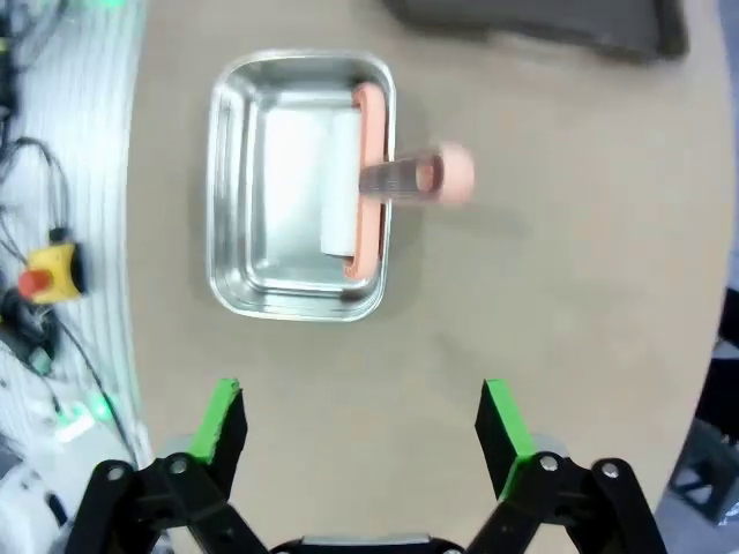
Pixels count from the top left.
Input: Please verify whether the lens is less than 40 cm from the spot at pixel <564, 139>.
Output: Yes
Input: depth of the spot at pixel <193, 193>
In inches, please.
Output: Approximately 13.1 in
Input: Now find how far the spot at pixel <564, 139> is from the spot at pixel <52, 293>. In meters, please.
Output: Approximately 0.630 m
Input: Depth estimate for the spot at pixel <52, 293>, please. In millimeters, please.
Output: Approximately 457 mm
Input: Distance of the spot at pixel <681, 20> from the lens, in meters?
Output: Approximately 0.248 m
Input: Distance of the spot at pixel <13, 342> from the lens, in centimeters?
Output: Approximately 48.4 cm
